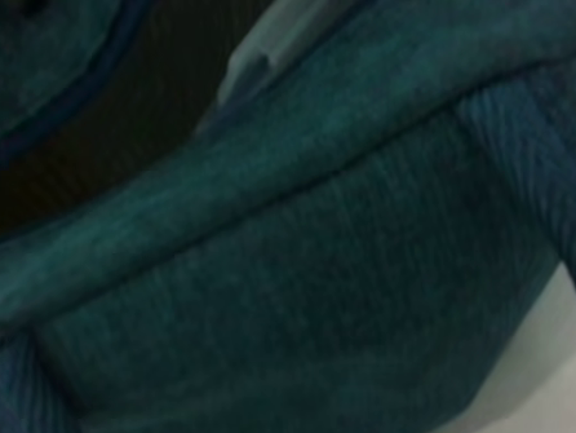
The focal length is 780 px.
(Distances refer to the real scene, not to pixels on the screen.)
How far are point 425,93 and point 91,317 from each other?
0.078m

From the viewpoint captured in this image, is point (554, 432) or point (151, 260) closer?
point (151, 260)

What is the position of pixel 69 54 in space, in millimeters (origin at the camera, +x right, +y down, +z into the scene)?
(-59, -43, 210)

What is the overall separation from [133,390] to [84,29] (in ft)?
0.330

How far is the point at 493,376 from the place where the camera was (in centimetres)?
28.3

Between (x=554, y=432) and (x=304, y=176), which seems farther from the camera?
(x=554, y=432)

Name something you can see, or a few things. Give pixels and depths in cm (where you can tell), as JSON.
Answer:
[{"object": "bag", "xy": [296, 286], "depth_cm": 16.1}, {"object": "lunch box", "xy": [277, 31]}]

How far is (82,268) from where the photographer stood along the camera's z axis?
0.153 m

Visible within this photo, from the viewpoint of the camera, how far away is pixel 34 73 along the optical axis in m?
0.213

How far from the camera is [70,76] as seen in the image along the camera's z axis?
20.9cm

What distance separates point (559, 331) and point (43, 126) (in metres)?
0.192

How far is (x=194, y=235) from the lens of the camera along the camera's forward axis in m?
0.153

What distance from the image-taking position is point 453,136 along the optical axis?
15.6 centimetres

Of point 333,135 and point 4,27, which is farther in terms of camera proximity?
point 4,27

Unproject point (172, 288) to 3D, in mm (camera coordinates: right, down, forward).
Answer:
(-23, 15, 156)

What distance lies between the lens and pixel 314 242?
158mm

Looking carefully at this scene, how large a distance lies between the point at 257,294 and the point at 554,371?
0.521ft

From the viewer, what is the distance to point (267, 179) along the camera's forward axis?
152 millimetres
